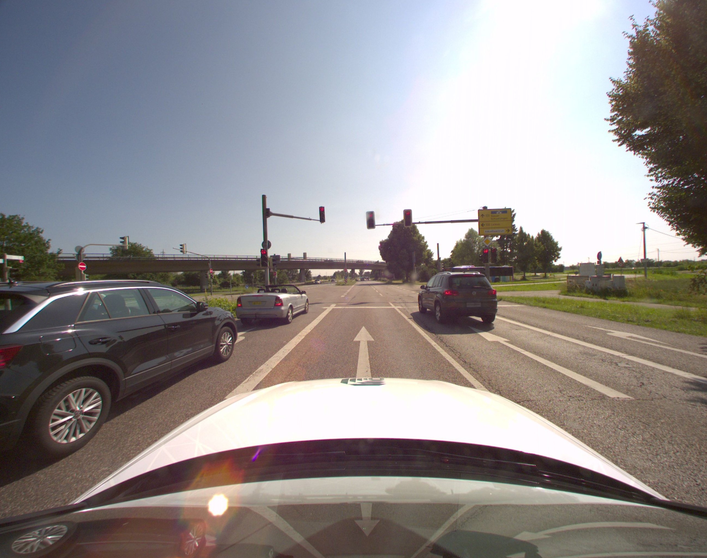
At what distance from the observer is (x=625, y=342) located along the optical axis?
5787 mm

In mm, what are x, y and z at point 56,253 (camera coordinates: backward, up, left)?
(-38176, 3600, 41637)

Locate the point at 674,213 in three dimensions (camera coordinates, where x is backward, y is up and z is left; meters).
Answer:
(-7.59, 1.90, -9.43)

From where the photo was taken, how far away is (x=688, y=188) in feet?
23.8

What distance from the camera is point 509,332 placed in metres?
7.07

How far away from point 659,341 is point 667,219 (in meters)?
5.05

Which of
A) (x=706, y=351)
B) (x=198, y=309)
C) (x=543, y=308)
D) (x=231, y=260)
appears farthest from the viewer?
(x=231, y=260)

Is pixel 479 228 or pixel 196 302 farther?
pixel 479 228

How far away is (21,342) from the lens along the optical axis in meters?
2.23

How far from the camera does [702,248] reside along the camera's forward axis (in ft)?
25.4

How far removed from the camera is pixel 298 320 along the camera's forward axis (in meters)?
9.58

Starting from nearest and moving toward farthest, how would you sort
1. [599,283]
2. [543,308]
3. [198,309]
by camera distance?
[198,309] < [543,308] < [599,283]

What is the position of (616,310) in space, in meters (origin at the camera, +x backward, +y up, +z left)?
(-10.58, -1.24, -10.69)

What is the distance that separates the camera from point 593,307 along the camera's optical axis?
11.6 m

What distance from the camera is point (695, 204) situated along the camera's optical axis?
7.38 meters

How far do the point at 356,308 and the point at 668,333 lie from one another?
1000 centimetres

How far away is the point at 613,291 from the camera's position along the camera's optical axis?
16.2 m

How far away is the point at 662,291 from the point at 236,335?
22.2 m

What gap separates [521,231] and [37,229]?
8542cm

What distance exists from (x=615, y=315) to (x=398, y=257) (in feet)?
170

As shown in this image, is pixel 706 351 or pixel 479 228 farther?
pixel 479 228

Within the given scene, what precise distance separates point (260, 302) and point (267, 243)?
9.10 meters
